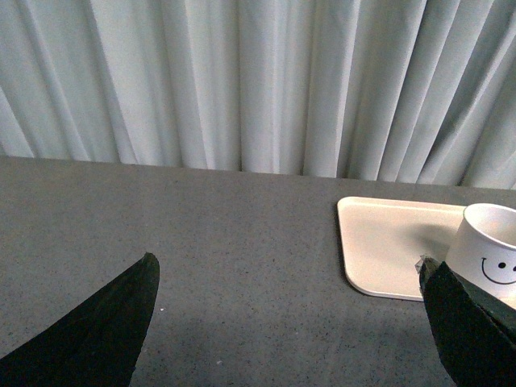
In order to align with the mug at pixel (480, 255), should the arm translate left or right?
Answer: Right, as far as I can tell.
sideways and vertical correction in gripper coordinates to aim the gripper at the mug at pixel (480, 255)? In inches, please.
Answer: Shift 9.4 in right and 6.4 in down.
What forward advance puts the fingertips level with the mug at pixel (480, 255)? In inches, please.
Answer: Close to 7.7 in.
